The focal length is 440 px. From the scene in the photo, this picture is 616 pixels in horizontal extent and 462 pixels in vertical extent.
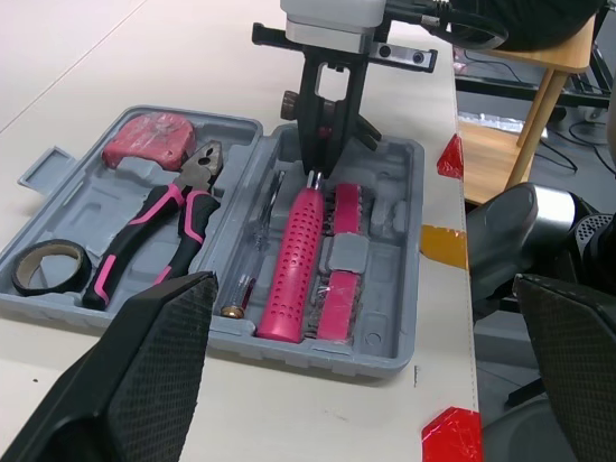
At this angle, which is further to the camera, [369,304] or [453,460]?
[369,304]

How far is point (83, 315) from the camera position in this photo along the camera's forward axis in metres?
0.24

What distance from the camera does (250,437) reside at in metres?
0.21

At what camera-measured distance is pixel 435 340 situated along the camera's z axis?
244 millimetres

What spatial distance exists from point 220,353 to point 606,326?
0.663 ft

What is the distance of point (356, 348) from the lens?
0.23 metres

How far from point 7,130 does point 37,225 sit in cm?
15.2

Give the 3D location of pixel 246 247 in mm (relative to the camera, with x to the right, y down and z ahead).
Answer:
(-38, 10, 282)

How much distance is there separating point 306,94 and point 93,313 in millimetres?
177

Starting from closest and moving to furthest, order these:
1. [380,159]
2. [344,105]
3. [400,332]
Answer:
[400,332], [344,105], [380,159]

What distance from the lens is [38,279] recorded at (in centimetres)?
26.0

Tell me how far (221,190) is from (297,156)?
68mm

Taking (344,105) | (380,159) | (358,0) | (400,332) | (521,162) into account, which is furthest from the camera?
(521,162)

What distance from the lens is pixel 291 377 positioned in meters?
0.23

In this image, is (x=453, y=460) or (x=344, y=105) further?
(x=344, y=105)

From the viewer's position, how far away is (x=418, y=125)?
1.306 feet

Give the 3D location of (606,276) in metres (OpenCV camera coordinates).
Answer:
(0.206, 0.031, 0.294)

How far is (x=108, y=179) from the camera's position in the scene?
1.070 feet

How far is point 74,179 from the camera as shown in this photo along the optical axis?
321 millimetres

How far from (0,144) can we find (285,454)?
0.35 meters

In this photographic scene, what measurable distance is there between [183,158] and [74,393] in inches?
11.89

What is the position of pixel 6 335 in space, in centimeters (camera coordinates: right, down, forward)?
(-16.5, 5.7, 24.5)

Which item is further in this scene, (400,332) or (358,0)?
(400,332)
